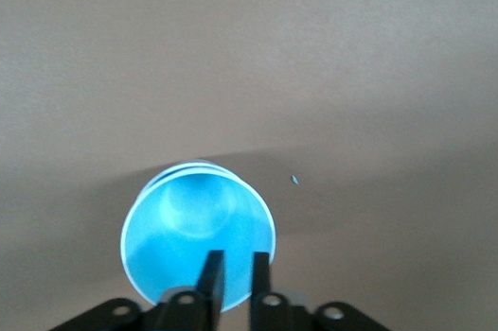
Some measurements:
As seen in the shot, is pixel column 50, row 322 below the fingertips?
Yes.

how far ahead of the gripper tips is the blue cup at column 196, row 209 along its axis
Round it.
11 centimeters.

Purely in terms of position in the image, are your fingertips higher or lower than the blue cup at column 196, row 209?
Lower.

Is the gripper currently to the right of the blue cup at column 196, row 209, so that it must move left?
Yes.

